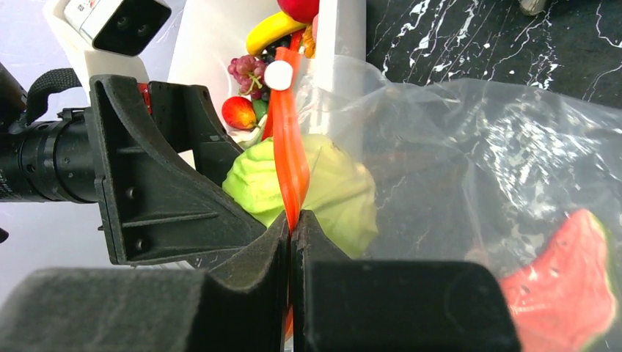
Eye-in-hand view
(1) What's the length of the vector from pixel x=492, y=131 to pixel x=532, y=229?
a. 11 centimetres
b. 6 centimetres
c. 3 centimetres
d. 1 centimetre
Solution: a. 11 centimetres
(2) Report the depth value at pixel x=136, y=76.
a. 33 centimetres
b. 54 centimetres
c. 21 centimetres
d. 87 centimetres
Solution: c. 21 centimetres
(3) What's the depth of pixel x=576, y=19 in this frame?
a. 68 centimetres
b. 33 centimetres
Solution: b. 33 centimetres
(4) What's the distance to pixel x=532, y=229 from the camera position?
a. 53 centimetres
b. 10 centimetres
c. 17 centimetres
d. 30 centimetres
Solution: d. 30 centimetres
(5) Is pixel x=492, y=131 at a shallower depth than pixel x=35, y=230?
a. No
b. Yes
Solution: b. Yes
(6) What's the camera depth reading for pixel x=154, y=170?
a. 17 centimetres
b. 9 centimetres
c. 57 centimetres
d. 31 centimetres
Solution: a. 17 centimetres
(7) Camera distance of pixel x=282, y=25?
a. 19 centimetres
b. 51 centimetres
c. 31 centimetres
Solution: b. 51 centimetres
